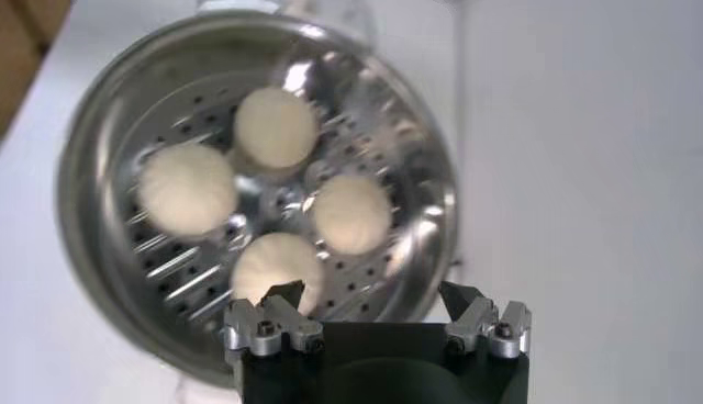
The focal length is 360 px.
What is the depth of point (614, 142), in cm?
67.4
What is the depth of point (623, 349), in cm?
56.1
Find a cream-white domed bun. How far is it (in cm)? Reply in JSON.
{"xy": [187, 191], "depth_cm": 27.0}
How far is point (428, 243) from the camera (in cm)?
31.7
